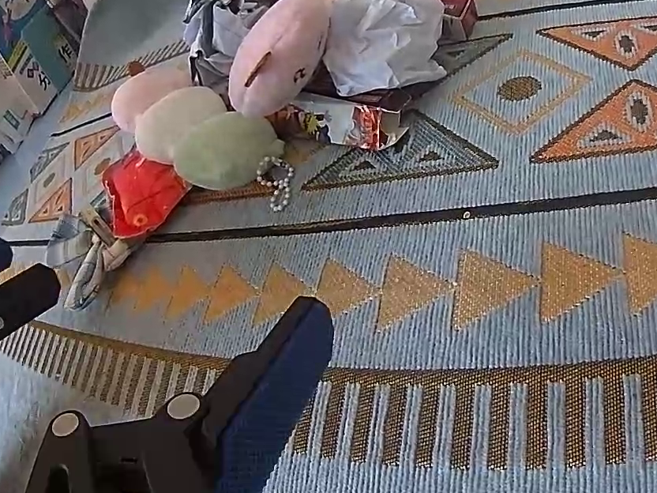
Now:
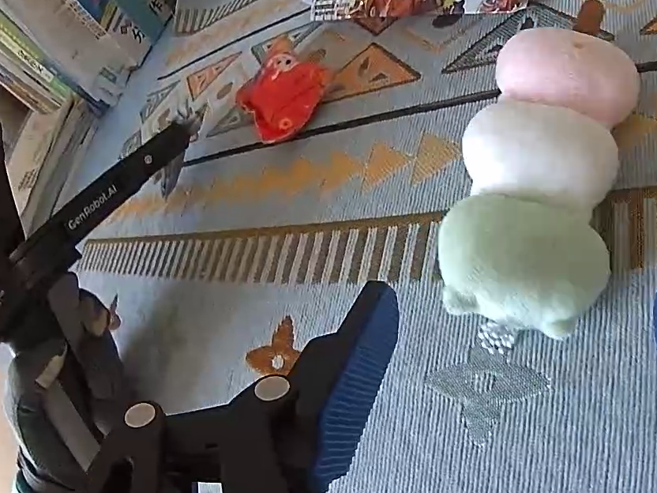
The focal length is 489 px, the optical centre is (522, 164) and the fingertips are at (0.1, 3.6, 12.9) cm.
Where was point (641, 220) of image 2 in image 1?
[507, 409]
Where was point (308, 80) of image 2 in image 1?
[169, 176]
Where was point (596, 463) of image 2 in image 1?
out of view
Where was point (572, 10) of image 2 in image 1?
[454, 125]
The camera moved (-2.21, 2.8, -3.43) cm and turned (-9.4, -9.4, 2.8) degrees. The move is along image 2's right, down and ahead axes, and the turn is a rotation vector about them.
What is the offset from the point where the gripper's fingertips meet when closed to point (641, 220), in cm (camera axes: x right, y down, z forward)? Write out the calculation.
Match in image 1: (507, 409)
Lens distortion: too large to triangulate
Depth ≈ 16.8 cm
Right of the camera = (x - centre x) × depth / focal length = (641 - 522) × 16.8 / 489 = 4.1 cm
Down from the camera = (y - centre y) × depth / focal length = (220 - 164) × 16.8 / 489 = 1.9 cm
From the fingertips = (right, down, depth) - fingertips = (4.1, 1.9, 16.8) - (0.1, 3.6, 12.9) = (4.0, -1.7, 3.9) cm
Between the fingers? no
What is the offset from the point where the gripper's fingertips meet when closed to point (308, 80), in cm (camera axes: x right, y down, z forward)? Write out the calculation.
Match in image 1: (169, 176)
Lens distortion: too large to triangulate
Depth ≈ 25.0 cm
Right of the camera ≈ -11.9 cm
Down from the camera ≈ -4.7 cm
From the fingertips = (right, down, depth) - fingertips = (-11.9, -4.7, 25.0) - (0.1, 3.6, 12.9) = (-12.0, -8.3, 12.1) cm
Between the fingers? no
